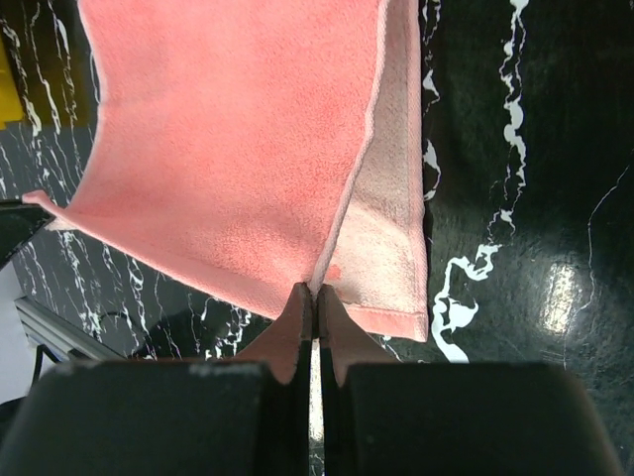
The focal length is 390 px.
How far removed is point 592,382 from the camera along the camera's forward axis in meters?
0.18

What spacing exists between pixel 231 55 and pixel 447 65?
130mm

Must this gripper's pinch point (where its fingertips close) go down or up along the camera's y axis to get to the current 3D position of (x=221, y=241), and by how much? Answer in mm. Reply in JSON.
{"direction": "up", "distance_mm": 20}

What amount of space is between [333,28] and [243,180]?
0.315 feet

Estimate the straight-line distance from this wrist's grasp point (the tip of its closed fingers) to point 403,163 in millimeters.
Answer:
88

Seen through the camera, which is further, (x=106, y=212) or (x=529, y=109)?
(x=106, y=212)

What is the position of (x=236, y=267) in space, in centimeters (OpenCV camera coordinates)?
(-4.6, 1.4, 21.3)

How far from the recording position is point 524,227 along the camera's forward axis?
177 mm

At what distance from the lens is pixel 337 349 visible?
0.08m

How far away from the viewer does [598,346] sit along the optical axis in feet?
0.57

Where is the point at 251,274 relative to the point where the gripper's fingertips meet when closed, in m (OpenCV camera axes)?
(-0.036, -0.002, 0.059)

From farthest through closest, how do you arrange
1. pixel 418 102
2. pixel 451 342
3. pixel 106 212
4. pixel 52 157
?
pixel 52 157, pixel 106 212, pixel 451 342, pixel 418 102

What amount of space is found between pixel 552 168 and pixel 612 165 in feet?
0.07

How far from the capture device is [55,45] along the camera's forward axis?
351 mm

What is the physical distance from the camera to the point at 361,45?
18.7 cm

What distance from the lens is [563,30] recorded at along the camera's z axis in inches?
5.78

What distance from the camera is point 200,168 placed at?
0.814ft

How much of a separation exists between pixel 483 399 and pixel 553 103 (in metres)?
0.16

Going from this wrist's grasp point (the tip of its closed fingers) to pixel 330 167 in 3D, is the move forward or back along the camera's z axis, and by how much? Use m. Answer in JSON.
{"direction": "forward", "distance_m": 0.056}

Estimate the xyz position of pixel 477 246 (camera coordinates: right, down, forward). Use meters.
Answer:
(0.078, 0.002, 0.192)

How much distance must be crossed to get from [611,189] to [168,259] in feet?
0.73

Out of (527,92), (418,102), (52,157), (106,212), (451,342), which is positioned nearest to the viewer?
(527,92)

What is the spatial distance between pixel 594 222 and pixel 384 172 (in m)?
0.10

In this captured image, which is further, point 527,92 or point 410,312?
point 410,312

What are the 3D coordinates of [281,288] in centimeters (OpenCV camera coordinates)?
(-2.0, 2.3, 19.9)

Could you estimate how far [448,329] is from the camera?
21.6 centimetres

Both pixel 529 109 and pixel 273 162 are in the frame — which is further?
pixel 273 162
